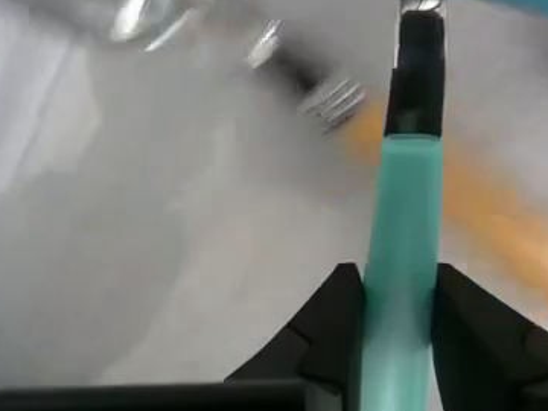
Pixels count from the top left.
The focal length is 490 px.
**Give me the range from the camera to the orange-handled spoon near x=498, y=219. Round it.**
5 inches.

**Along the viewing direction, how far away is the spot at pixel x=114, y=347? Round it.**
6 inches.

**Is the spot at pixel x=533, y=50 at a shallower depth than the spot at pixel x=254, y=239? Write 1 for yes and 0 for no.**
1

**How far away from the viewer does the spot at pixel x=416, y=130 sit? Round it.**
4 inches.

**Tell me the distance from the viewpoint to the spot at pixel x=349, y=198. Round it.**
5 inches.

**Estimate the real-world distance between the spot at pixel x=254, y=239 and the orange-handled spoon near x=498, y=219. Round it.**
3 inches.

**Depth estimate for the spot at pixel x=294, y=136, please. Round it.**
5 inches.

